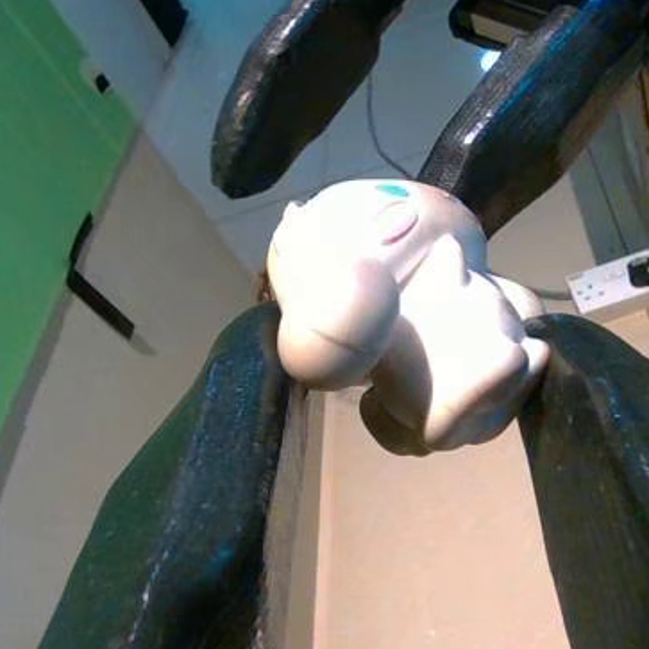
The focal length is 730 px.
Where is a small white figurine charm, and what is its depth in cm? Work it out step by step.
Location: (396, 313)
Edge pixels: (278, 225), (530, 389)
Span in the image = sqrt((530 - 278)**2 + (389 - 225)**2) = 301 px
True span ~ 3.7 cm
Depth = focal length * true span / span in the image = 730 * 3.7 / 301 = 9.0 cm
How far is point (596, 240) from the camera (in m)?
1.075
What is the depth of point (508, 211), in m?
0.134
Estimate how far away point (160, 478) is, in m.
0.065
